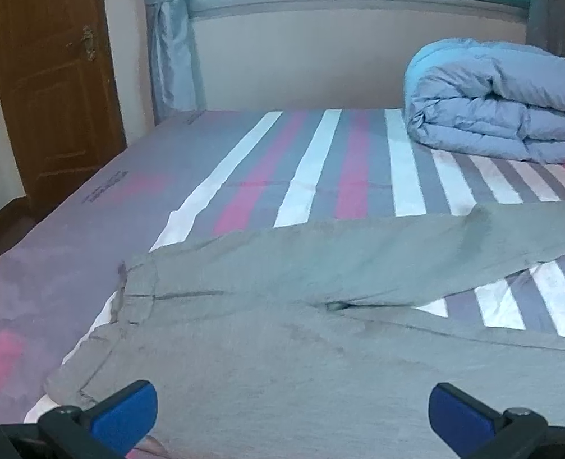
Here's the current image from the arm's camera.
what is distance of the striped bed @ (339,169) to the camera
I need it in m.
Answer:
0.917 m
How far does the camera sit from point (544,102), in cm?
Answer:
89.8 cm
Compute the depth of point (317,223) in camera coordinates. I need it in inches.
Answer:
27.4 in
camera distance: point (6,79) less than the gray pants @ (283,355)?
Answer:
no
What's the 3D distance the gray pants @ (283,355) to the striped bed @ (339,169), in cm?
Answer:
56.4 cm
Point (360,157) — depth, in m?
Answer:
0.969 m
